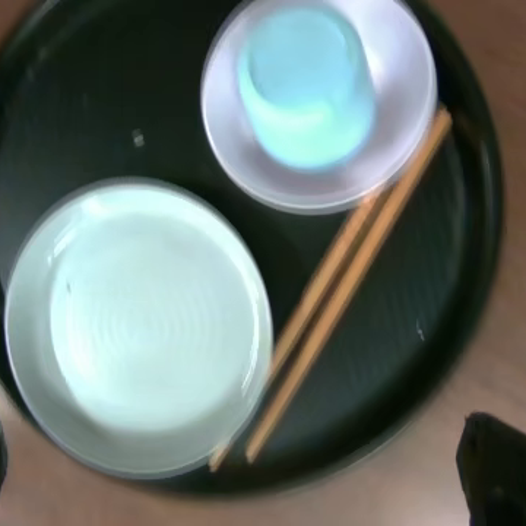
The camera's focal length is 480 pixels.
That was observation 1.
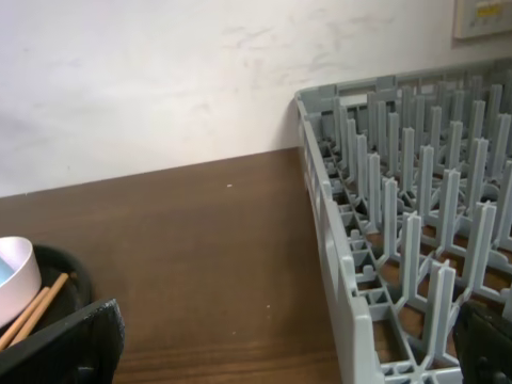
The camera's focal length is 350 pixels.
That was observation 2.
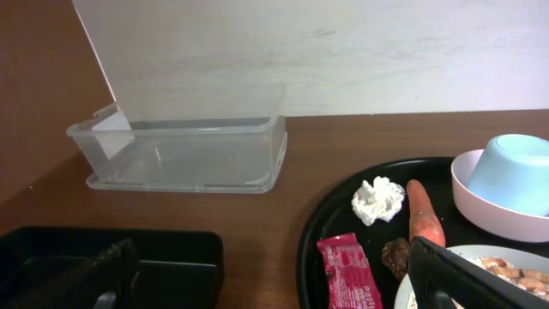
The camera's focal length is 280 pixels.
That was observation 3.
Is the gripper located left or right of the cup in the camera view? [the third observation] left
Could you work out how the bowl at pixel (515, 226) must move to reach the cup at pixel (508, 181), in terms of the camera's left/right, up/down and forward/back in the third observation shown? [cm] left: 0.4 cm, then up: 4.3 cm, then forward: 0.4 cm
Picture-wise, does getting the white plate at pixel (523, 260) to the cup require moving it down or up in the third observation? up
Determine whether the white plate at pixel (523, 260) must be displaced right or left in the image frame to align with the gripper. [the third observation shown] left
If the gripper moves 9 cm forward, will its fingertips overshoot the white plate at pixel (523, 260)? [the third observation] no
